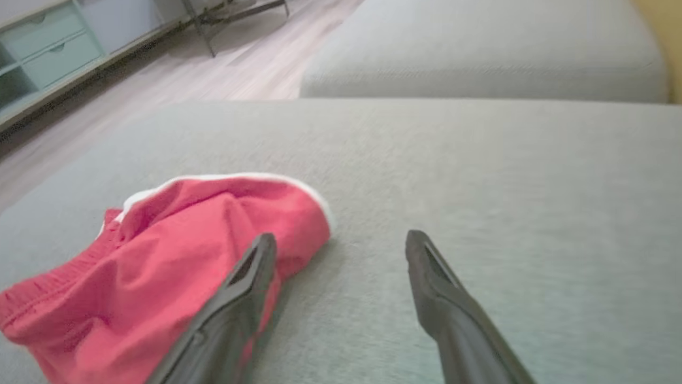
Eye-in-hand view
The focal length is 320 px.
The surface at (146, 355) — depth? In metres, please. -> Estimated at 0.128 metres.
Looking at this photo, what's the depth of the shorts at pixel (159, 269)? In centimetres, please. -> Estimated at 15.5 centimetres.
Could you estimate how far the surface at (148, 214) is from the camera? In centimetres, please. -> Roughly 18.5 centimetres from the viewpoint.
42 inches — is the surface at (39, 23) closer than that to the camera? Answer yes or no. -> no
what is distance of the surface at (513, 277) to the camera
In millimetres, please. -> That's 167 millimetres.
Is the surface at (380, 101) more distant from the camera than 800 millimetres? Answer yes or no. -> no
